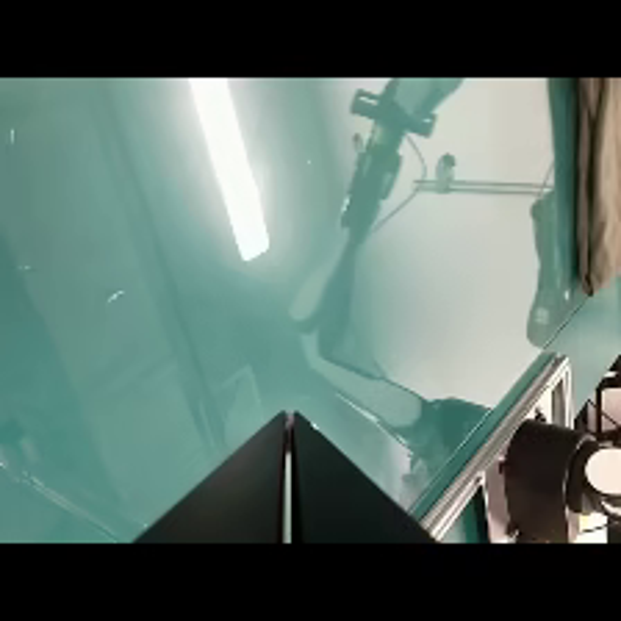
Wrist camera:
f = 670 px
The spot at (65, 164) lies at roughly 34.5 cm from the camera.
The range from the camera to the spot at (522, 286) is 75.1 cm.
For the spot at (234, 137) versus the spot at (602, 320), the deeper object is the spot at (602, 320).
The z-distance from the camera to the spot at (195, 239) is 41.3 cm.
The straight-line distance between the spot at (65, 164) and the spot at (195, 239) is 9.5 cm.
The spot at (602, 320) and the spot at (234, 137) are 73.4 cm apart.
